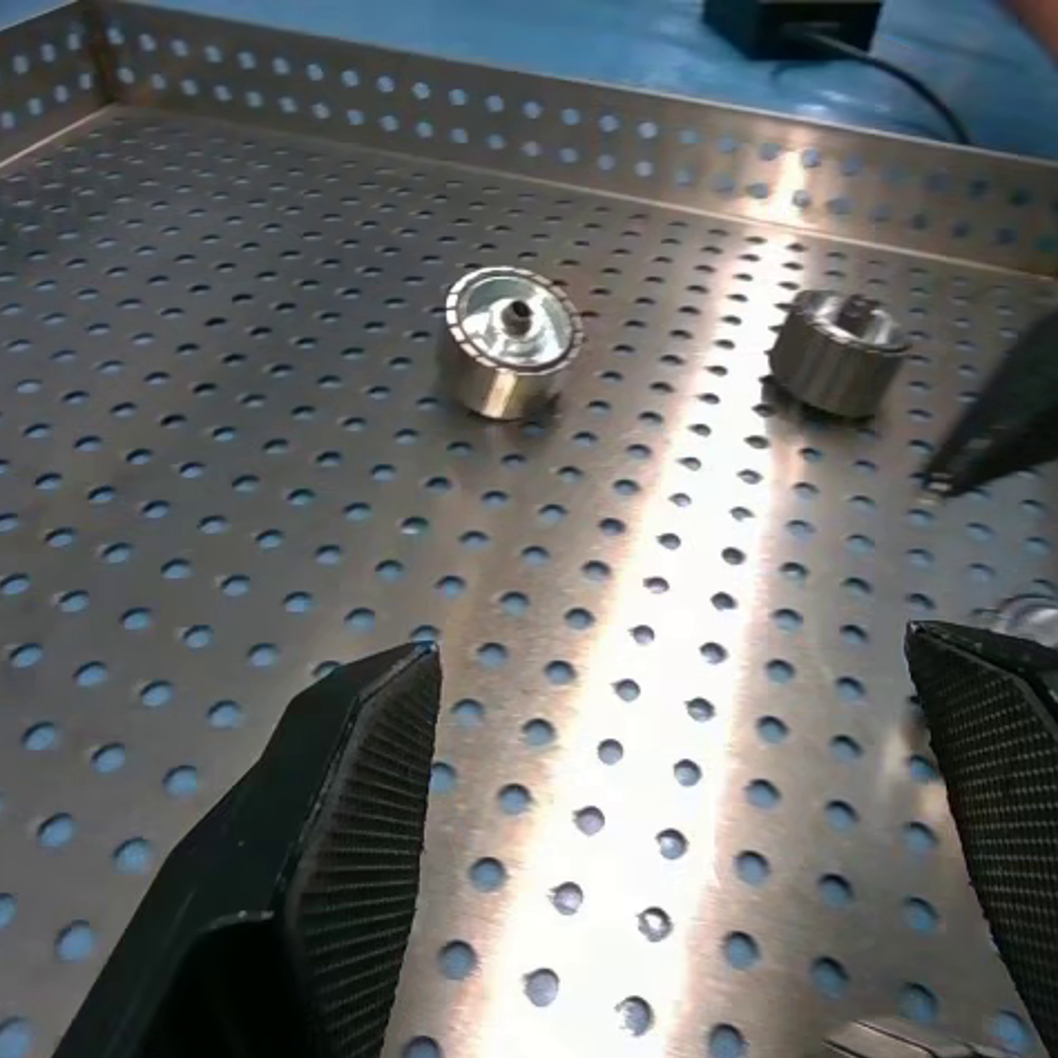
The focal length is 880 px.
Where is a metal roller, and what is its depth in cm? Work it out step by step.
Location: (512, 335)
Endpoints: (510, 268), (510, 418)
Size in pixels = 418 − 268 = 150 px
True size ≈ 4.5 cm
Depth = focal length × true size ÷ size in pixels = 880 × 4.5 ÷ 150 = 26.4 cm
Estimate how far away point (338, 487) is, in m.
0.24
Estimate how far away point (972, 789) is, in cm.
9.2
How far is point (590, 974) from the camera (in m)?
0.16
